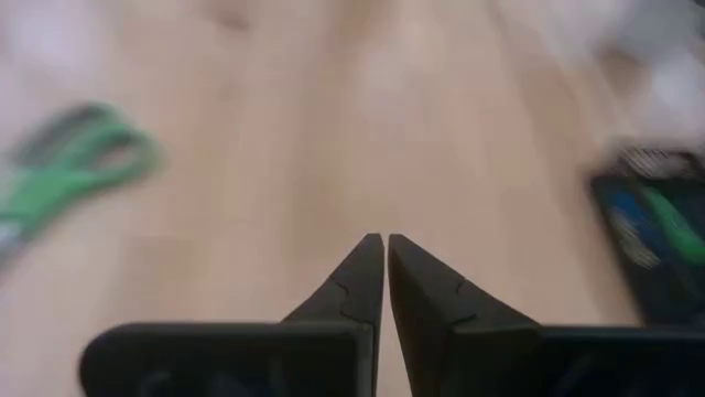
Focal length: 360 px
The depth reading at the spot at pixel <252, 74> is 289 mm.
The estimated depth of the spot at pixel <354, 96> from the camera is 286 mm.
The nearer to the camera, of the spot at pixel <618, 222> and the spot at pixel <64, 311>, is the spot at pixel <64, 311>.
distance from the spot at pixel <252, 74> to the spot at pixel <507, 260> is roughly 235 mm
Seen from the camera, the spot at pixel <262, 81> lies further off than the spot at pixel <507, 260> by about 63 mm.
